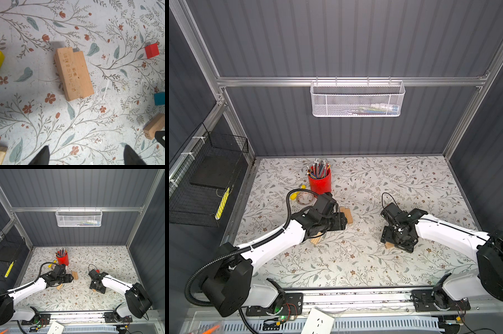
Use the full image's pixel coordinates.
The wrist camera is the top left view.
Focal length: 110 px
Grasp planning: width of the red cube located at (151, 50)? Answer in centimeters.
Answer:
3.4 cm
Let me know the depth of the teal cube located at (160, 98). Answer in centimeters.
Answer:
28.7 cm
